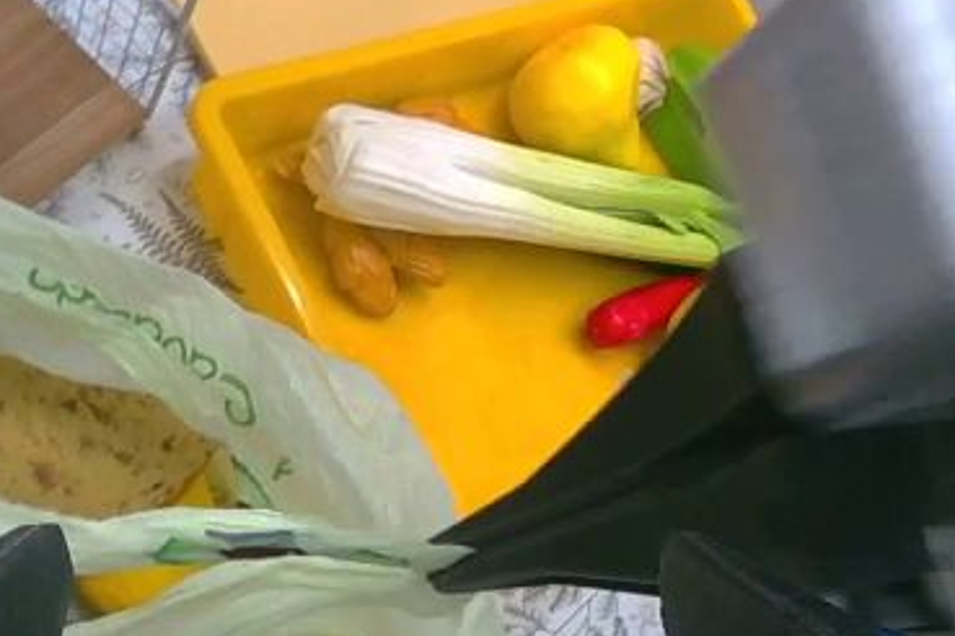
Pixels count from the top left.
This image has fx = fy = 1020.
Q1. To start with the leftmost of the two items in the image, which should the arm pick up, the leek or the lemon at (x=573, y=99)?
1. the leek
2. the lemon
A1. 1. the leek

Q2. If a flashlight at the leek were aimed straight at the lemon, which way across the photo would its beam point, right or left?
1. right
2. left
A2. 1. right

